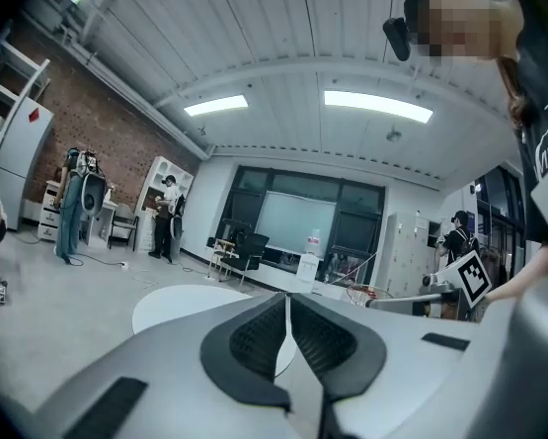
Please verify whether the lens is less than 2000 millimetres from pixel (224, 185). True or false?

false

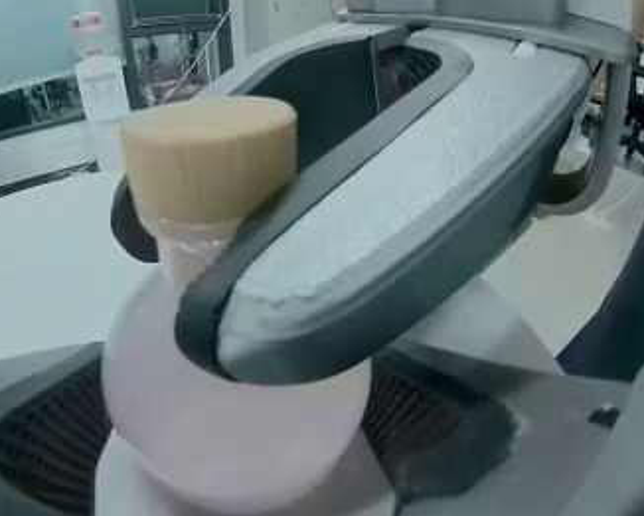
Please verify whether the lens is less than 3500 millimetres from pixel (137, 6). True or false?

true

